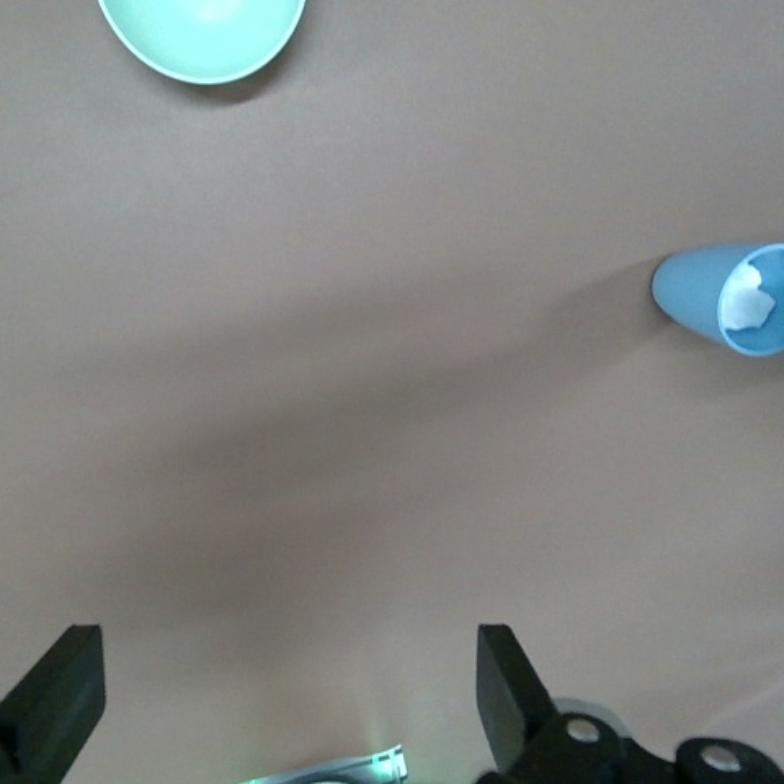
would 23cm of forward travel leave the gripper short of the sky-blue cup near (727, 293)
True or false?
true
Left or right of the gripper: the sky-blue cup near (727, 293)?
right
In the wrist-mounted camera's picture, how far above or below the tool's aim does the sky-blue cup near (727, 293) appear? Give it in cm. Number only. Count up as positive.
+11.2
